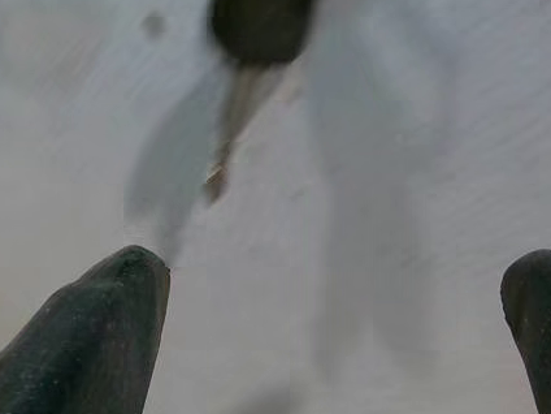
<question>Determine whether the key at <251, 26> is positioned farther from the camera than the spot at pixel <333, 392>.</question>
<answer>no</answer>
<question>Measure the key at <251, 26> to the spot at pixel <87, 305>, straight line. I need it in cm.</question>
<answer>11.4 cm or so.</answer>
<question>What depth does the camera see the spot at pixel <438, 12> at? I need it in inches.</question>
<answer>The camera is 5.9 in from the spot at pixel <438, 12>.</answer>
